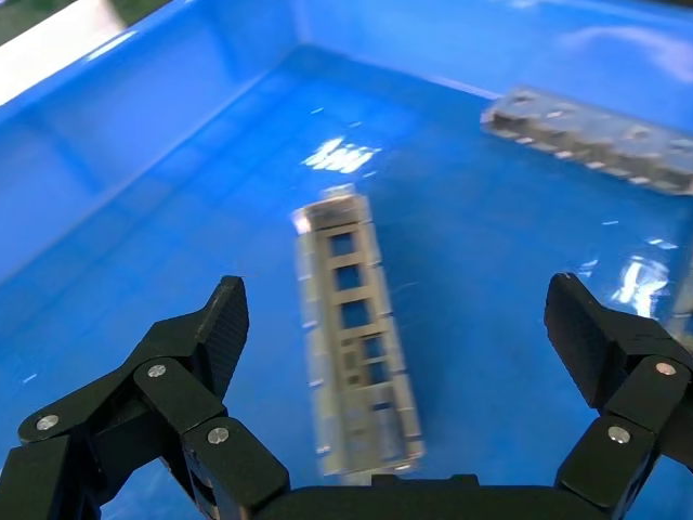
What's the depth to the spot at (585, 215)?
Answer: I'd say 28.4 cm.
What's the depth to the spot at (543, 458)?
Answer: I'd say 20.8 cm.
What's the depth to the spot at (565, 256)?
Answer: I'd say 26.9 cm.
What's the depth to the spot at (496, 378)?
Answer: I'd say 23.3 cm.
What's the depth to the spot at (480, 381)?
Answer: I'd say 23.4 cm.
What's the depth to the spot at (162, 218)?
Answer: I'd say 33.1 cm.
